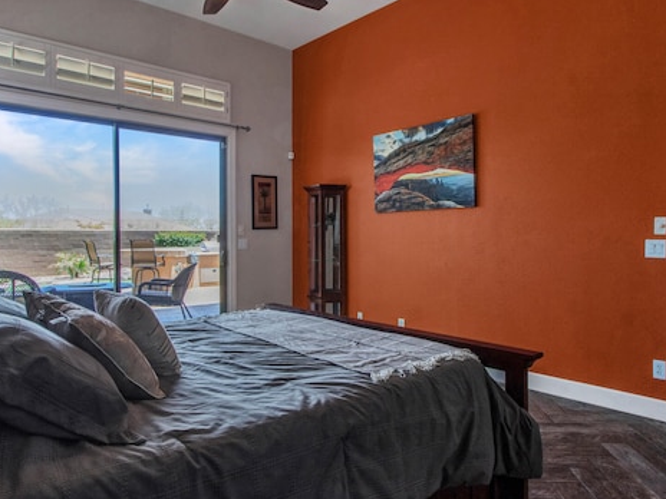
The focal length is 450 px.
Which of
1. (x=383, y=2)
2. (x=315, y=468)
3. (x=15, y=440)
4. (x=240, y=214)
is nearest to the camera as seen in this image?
(x=15, y=440)

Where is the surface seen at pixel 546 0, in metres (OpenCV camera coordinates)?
(1.66, -1.94, 3.34)

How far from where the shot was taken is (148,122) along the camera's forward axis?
465 cm

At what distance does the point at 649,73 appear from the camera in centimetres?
288

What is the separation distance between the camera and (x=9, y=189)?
4022 millimetres

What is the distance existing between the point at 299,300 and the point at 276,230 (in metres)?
0.93

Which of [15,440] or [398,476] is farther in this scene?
[398,476]

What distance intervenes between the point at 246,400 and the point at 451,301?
296cm

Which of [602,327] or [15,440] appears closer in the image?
[15,440]

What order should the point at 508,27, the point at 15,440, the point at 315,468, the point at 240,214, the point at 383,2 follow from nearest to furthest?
the point at 15,440
the point at 315,468
the point at 508,27
the point at 383,2
the point at 240,214

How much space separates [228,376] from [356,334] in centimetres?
76

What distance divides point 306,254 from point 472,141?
101 inches

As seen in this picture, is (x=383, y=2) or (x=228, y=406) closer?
(x=228, y=406)

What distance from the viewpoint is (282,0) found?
4.37m

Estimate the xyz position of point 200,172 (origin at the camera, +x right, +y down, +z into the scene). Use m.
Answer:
(-1.47, -0.86, 5.08)

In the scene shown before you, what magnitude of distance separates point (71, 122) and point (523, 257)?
422 centimetres

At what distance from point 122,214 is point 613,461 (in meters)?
4.42

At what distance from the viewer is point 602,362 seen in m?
3.17

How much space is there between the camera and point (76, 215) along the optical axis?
14.2ft

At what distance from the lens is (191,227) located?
5016 mm

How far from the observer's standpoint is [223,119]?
5084 mm

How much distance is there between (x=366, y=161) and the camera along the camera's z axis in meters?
4.82

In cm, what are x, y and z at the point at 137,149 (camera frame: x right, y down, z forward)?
(-198, -102, 465)
